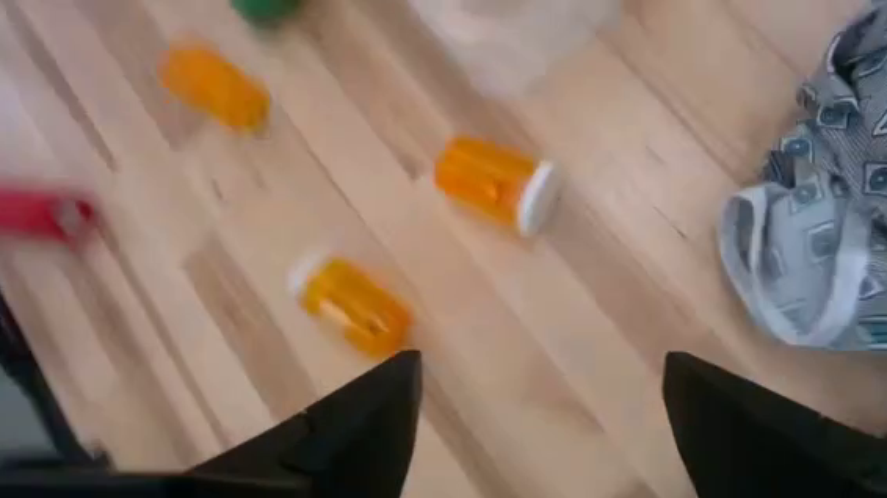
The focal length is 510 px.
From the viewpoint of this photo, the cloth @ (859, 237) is 24.5 centimetres away.
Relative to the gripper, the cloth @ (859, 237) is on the right.
